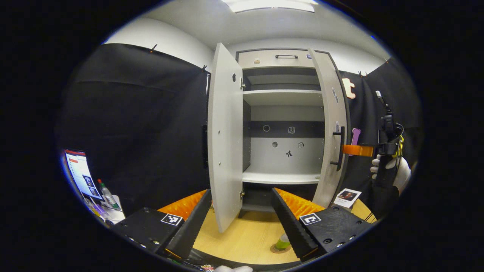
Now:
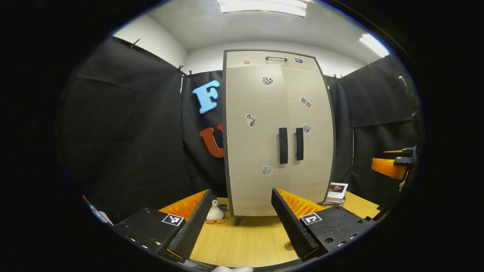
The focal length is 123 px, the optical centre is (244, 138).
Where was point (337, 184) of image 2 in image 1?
[350, 191]
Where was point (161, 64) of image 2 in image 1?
[184, 65]
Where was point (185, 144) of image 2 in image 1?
hidden
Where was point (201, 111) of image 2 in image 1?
hidden
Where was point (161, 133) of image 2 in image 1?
[186, 127]
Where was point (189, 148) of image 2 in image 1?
hidden
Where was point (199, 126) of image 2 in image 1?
hidden
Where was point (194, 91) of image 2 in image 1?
hidden
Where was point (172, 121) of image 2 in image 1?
[198, 117]
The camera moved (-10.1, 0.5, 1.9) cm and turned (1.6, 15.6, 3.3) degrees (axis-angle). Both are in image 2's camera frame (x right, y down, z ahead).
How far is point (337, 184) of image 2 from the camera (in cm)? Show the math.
In image 1: (350, 191)
Lens distortion: too large to triangulate
Depth ≈ 64.7 cm
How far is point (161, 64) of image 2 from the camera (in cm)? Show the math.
In image 1: (184, 65)
Lens distortion: too large to triangulate
Depth ≈ 64.0 cm
